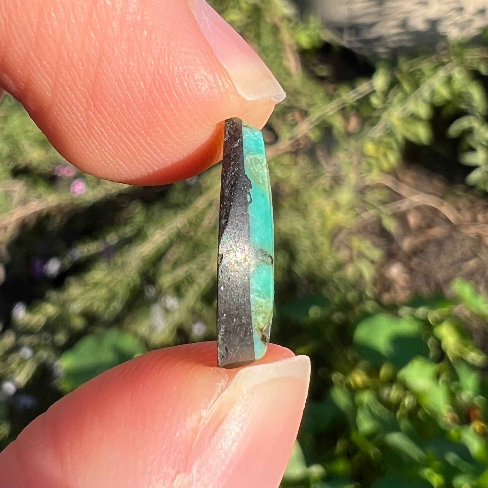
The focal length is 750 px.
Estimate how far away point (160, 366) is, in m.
0.056
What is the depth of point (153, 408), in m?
0.054
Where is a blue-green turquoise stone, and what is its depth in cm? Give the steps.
Pixel: (244, 247)
Endpoints: (244, 124), (244, 362)
Size in pixels = 362 - 124 = 238 px
Physical size ≈ 1.6 cm
Distance = focal length × physical size / size in pixels = 750 × 1.6 / 238 = 5.0 cm
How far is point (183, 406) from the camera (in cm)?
5.4
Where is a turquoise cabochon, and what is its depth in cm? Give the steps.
Pixel: (259, 237)
Endpoints: (255, 129), (263, 354)
Size in pixels = √((263 - 255)² + (354 - 129)²) = 225 px
Physical size ≈ 1.5 cm
Distance = focal length × physical size / size in pixels = 750 × 1.5 / 225 = 5.0 cm
